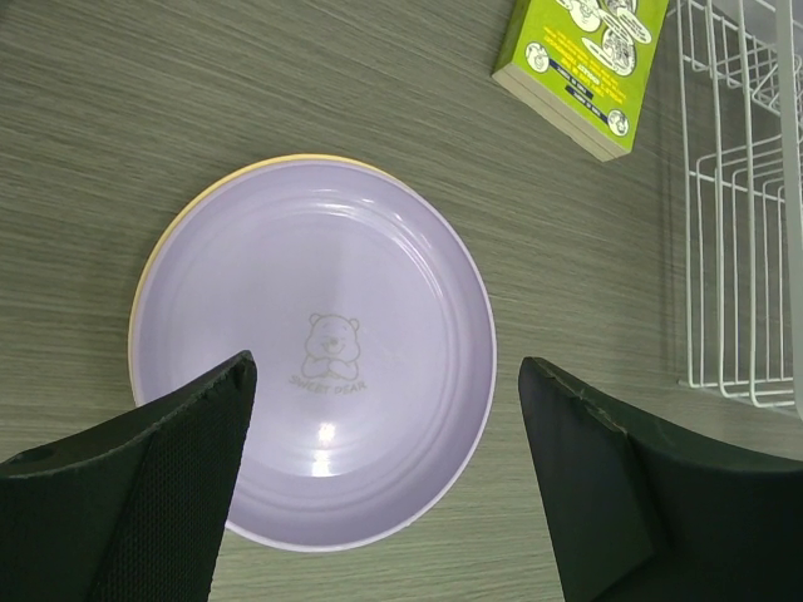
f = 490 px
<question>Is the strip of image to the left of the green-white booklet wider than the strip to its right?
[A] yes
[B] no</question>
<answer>A</answer>
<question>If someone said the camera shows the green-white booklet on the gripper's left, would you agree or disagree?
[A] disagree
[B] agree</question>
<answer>A</answer>
